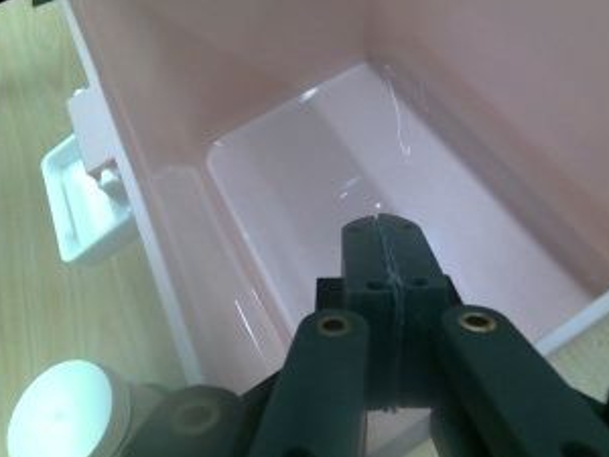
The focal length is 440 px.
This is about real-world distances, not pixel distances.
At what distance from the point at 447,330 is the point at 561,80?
168mm

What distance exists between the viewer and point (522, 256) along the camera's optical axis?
20.5 centimetres

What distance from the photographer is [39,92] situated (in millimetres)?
360

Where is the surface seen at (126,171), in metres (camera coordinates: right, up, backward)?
(-0.047, 0.015, -0.122)

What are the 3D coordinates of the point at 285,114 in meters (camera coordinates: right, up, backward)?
(-0.012, 0.072, -0.282)

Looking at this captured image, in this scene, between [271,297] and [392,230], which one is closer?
[392,230]

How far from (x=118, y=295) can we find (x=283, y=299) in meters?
0.095

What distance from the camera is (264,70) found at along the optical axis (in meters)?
0.263

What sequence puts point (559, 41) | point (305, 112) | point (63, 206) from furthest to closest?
point (305, 112)
point (559, 41)
point (63, 206)

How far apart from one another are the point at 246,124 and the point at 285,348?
5.70 inches

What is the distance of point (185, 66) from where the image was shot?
0.786ft

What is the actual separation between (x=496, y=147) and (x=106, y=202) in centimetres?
19.5

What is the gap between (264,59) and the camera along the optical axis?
25.8cm

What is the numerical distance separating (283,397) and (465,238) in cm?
18.1

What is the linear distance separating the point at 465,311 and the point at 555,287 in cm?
15.1

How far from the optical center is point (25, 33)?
40.8cm

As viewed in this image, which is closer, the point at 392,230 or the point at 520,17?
the point at 392,230

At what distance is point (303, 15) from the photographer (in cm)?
24.8

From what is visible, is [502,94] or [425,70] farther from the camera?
[425,70]

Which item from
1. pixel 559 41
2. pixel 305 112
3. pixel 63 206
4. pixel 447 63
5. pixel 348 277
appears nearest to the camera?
pixel 348 277

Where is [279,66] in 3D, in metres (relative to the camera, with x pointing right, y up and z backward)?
(-0.014, 0.097, -0.265)

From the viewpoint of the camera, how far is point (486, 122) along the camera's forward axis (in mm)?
240

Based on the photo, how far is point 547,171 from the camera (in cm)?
21.6
